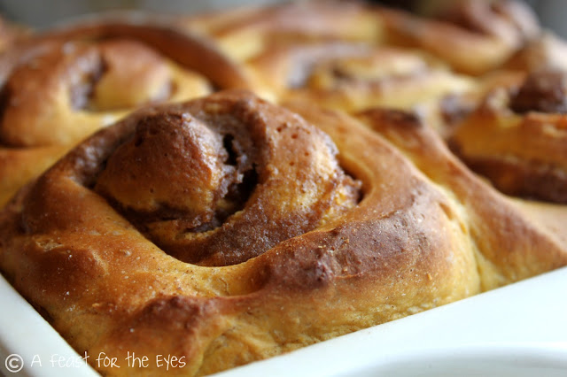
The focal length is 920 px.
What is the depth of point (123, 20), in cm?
33.9
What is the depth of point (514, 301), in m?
0.231
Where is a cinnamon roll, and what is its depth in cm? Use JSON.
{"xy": [357, 76], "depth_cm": 34.3}
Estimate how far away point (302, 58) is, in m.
0.356
